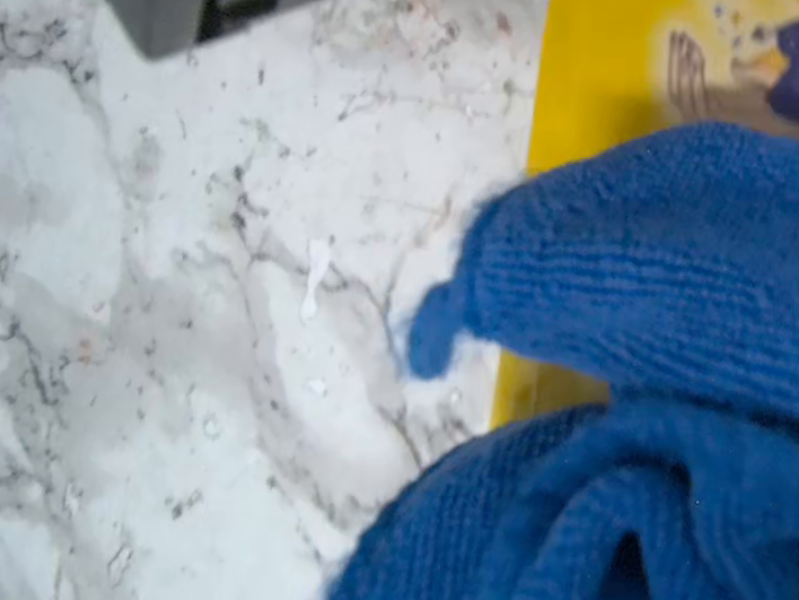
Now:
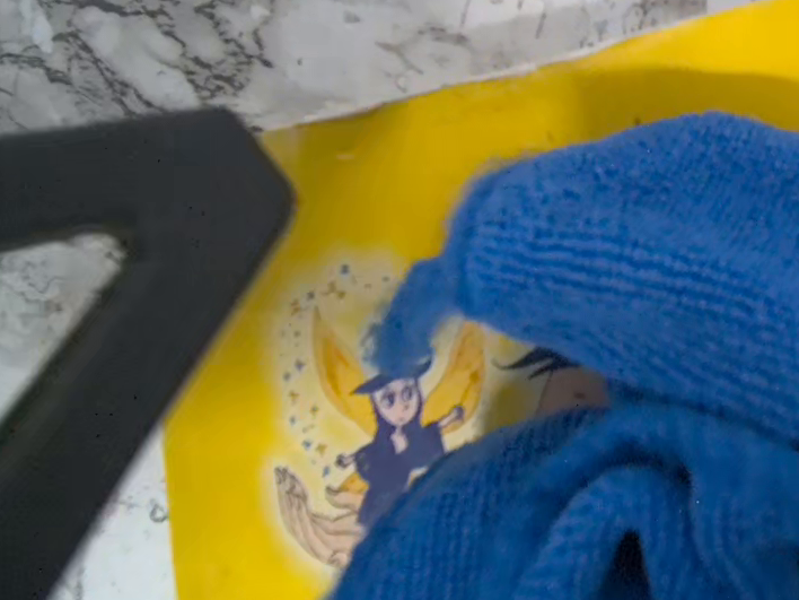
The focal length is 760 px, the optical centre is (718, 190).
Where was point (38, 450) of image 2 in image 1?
moved
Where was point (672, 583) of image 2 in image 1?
moved
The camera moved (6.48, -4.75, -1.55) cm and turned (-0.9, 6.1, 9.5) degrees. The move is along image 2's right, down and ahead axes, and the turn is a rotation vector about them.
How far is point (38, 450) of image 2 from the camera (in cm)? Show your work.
In image 1: it moved, so can't triangulate
Depth ≈ 7.9 cm
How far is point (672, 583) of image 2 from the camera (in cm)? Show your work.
In image 1: it moved, so can't triangulate
Depth ≈ 7.7 cm
